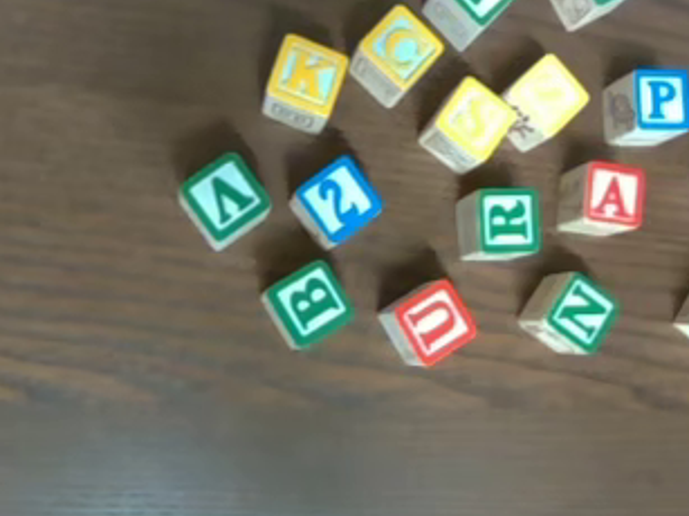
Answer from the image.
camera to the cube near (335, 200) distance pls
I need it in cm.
roughly 32.4 cm
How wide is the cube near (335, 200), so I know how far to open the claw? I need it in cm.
roughly 3.4 cm
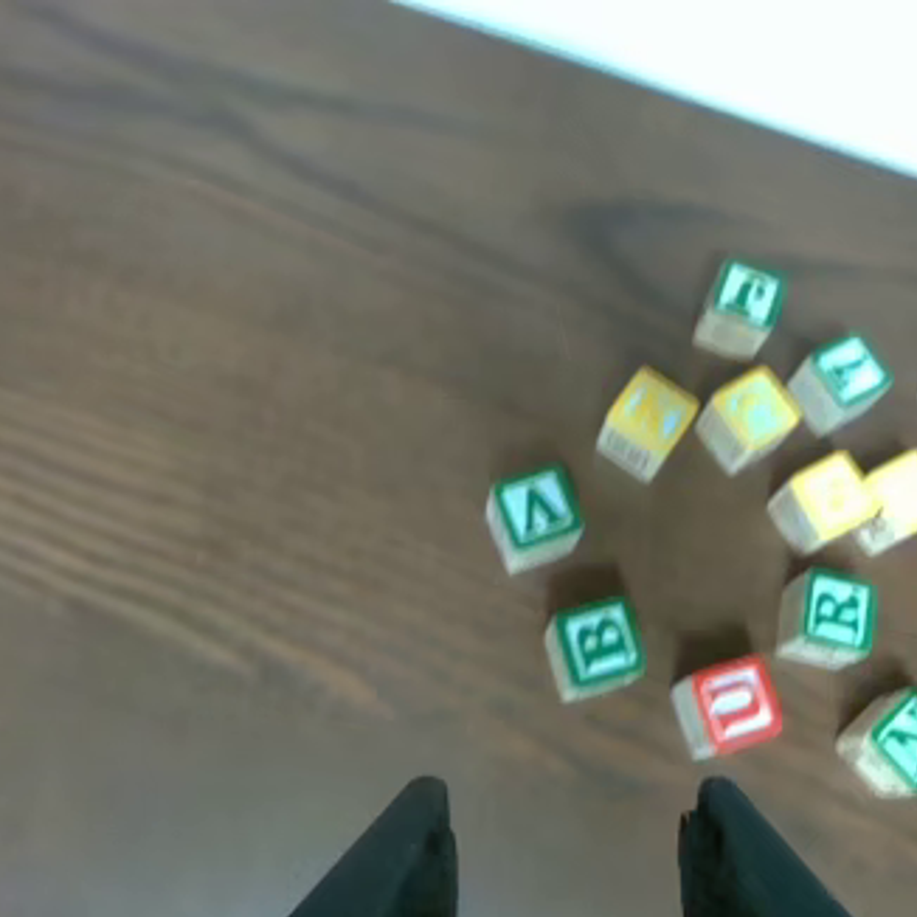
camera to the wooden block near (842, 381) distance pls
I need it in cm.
roughly 40.4 cm
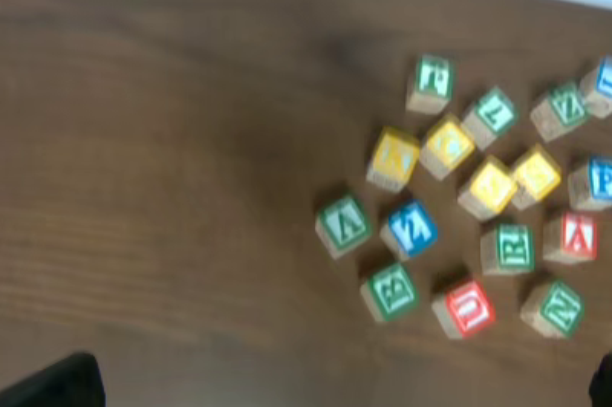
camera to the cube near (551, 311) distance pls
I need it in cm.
roughly 36.6 cm
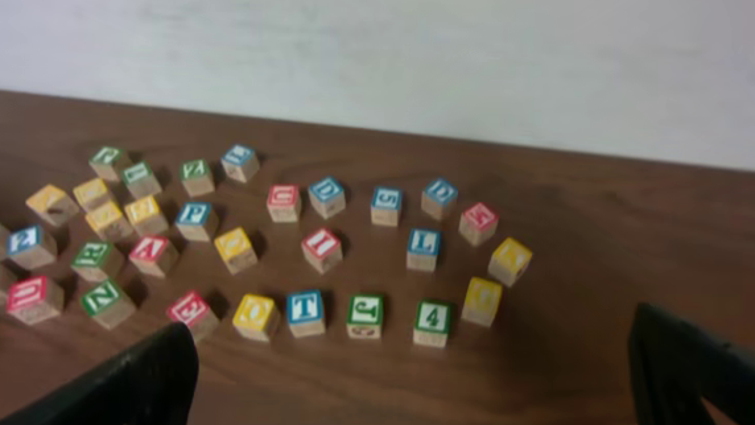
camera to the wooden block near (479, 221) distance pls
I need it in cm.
roughly 45.7 cm
